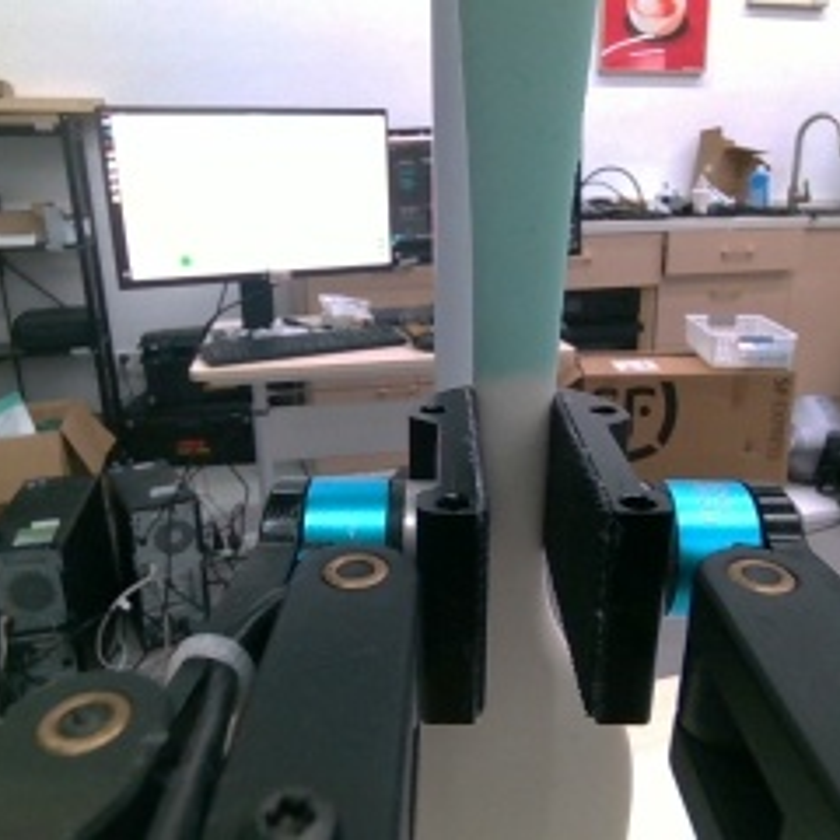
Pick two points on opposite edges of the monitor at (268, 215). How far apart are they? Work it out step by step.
Real size ≈ 60.7 cm
Edge pixels: (108, 214), (388, 217)
Size in the image = √((388 - 108)² + (217 - 214)²) = 280 px
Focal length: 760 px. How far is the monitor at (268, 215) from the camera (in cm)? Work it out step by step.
Depth = focal length × real size / size in the image = 760 × 60.7 / 280 = 164.8 cm
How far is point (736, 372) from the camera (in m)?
1.826
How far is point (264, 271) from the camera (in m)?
1.708
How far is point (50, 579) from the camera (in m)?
1.449
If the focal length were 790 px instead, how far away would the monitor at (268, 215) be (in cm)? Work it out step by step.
Depth = focal length × real size / size in the image = 790 × 60.7 / 280 = 171.3 cm
